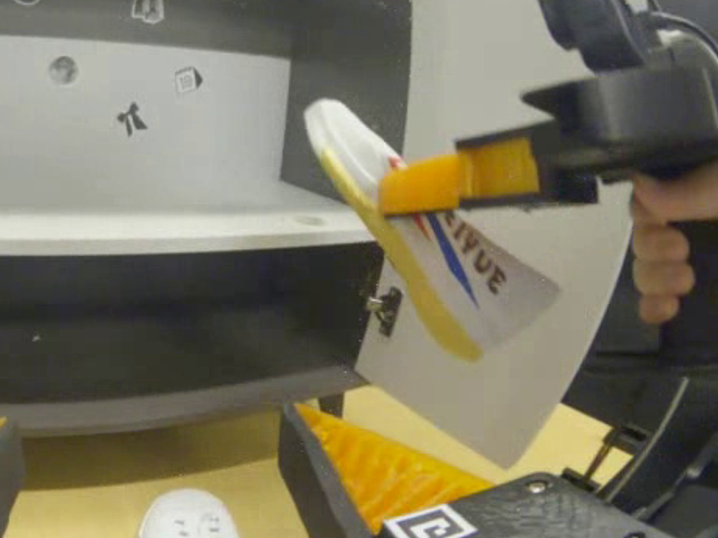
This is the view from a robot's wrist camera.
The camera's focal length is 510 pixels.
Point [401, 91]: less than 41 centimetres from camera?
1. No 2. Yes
1. No
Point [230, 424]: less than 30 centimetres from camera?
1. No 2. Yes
1. No
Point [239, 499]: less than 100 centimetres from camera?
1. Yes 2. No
1. Yes
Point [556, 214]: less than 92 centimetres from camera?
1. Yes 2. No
1. Yes
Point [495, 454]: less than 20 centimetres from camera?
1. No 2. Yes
1. No
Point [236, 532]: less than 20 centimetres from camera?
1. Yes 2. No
2. No
